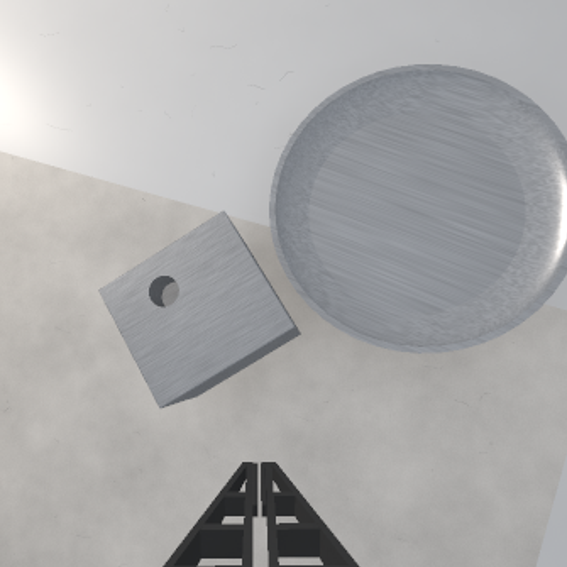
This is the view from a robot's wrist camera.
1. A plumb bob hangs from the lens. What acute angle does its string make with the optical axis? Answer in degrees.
11 deg
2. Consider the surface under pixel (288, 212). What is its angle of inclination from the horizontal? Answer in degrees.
29 deg
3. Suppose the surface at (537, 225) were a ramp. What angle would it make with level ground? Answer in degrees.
21 deg
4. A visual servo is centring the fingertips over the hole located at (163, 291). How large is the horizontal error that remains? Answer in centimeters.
9 centimetres
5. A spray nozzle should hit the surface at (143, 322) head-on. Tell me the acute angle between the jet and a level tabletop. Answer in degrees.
90 deg
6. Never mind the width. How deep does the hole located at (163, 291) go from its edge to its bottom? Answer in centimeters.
2 centimetres
